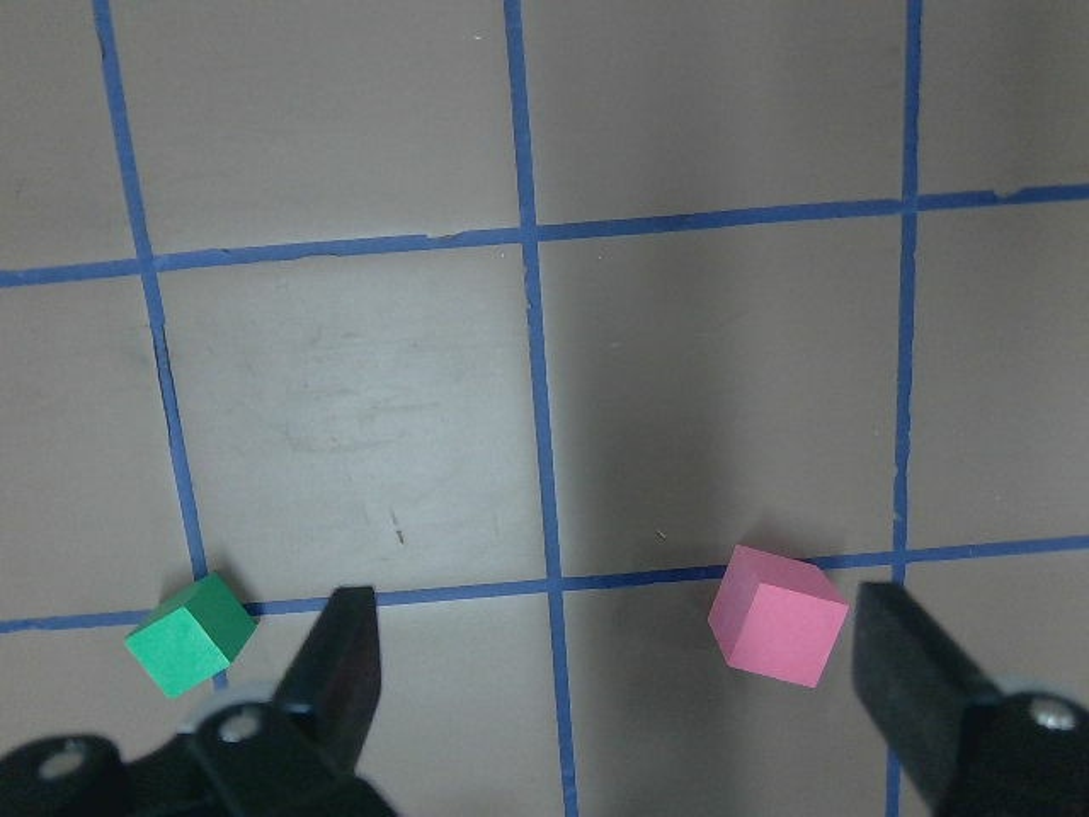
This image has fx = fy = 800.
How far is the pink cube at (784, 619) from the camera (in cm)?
49.5
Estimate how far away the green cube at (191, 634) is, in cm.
50.8
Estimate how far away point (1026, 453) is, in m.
0.534
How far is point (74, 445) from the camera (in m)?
0.514
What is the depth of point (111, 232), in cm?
48.6
